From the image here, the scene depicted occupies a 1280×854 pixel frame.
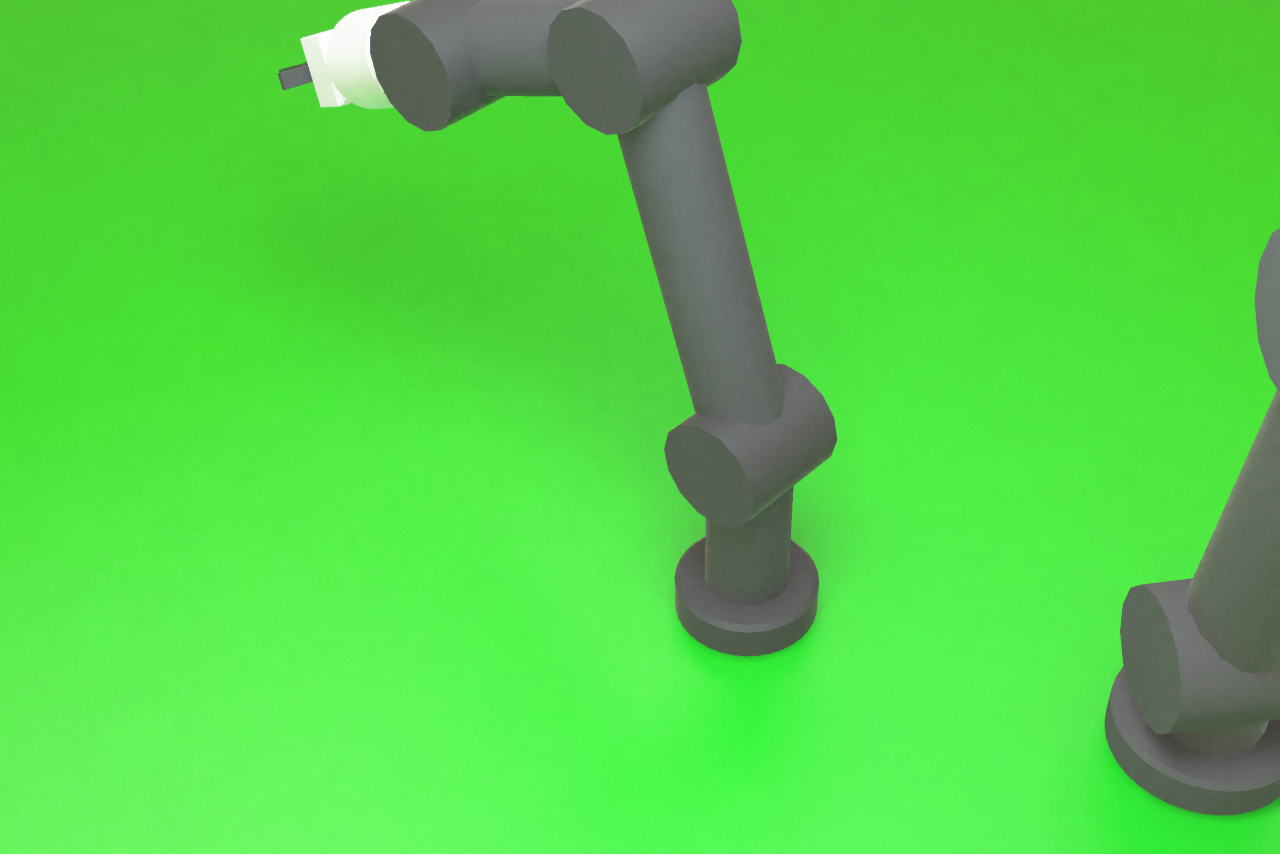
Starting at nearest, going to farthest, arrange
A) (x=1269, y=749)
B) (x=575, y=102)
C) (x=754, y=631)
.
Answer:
1. (x=575, y=102)
2. (x=1269, y=749)
3. (x=754, y=631)

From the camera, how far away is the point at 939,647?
130.9cm

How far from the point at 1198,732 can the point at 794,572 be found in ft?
1.043

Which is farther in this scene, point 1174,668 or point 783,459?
point 783,459

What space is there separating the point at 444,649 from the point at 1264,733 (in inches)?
23.69

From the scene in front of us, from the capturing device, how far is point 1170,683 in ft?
3.719

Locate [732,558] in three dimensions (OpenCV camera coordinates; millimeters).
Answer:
(69, 98, 1269)

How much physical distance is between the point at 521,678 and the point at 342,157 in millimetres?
772

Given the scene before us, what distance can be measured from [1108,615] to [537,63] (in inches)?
24.29

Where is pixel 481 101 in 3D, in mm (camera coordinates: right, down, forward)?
(-108, -222, 1165)

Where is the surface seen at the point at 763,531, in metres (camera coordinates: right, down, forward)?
(0.090, 0.076, 1.248)

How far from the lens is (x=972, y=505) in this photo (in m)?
1.425

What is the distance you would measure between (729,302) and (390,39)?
290 mm

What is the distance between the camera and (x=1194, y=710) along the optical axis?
1126 mm

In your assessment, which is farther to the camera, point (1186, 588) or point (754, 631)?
point (754, 631)

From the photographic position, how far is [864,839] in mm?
1180

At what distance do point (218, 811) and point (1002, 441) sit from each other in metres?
0.720

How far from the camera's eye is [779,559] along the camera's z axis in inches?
50.31

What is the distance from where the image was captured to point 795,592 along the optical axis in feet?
4.290

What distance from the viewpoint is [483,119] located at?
190.3 centimetres

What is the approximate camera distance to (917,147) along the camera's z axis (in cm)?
184.2

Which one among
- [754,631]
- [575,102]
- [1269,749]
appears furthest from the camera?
[754,631]
